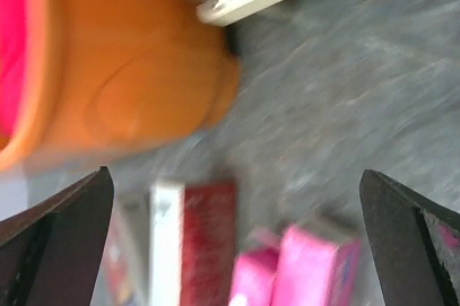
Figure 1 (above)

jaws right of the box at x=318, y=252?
Nope
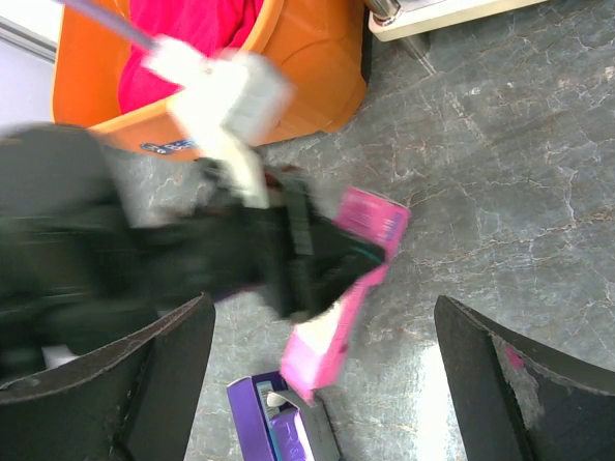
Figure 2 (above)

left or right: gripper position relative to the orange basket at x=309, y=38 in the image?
Right
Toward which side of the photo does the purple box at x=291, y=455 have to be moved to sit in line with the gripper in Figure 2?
Right
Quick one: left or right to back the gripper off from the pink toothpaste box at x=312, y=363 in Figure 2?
Right
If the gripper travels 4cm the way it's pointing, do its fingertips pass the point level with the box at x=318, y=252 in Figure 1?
Yep
